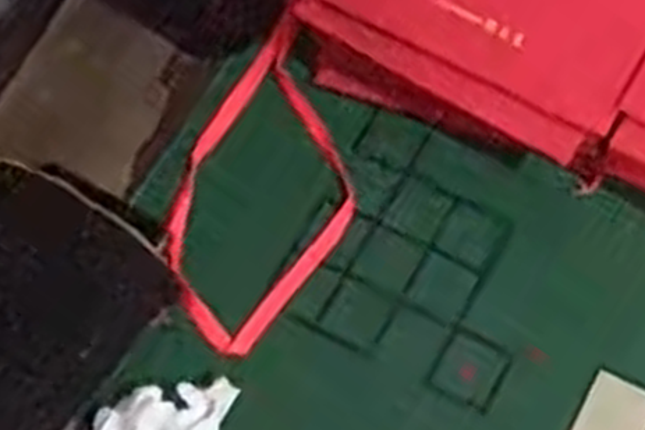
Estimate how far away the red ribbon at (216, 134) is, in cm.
51.8
